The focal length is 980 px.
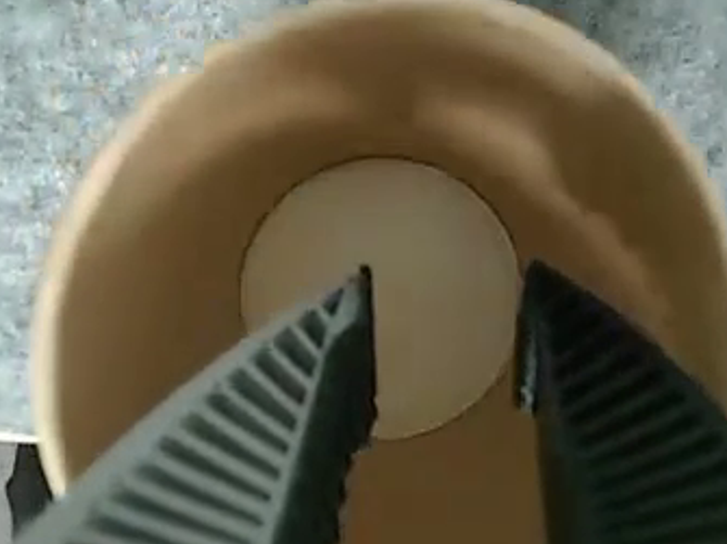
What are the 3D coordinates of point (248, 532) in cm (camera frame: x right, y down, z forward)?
(-1.0, 2.3, 9.1)

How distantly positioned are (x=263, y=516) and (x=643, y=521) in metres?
0.033

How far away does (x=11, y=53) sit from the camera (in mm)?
161

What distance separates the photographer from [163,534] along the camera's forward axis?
9.1 cm

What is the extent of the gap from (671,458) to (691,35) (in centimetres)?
10.6

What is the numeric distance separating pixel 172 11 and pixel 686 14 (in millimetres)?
90

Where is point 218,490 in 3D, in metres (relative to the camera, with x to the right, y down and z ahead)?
(-0.013, 0.020, 0.095)

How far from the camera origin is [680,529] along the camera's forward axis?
85 millimetres

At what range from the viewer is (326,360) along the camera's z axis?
0.366 feet

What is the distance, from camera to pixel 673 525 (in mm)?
85

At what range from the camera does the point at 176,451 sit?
0.099 meters

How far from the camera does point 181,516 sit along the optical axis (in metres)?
0.092

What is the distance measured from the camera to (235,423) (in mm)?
102

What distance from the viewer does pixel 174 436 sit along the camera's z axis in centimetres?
10.1

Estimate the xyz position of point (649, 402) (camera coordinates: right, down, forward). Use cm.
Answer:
(2.9, 1.3, 10.0)
